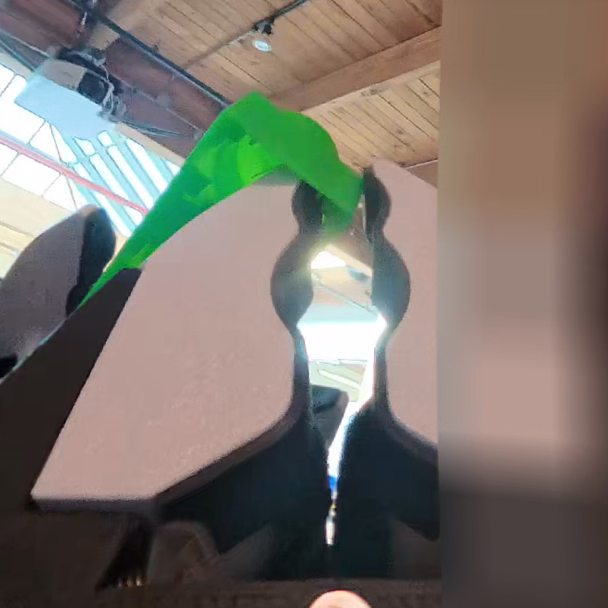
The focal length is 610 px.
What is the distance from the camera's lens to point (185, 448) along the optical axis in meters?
0.073

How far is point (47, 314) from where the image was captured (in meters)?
0.167

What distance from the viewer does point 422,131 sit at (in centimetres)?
432.7

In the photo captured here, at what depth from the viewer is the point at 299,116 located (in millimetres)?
122

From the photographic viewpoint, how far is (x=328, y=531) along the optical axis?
89 millimetres

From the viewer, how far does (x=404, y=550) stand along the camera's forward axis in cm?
7.5

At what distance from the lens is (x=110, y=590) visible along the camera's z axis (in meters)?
0.065

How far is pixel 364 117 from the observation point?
172.31 inches

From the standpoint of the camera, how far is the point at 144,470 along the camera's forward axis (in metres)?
0.071
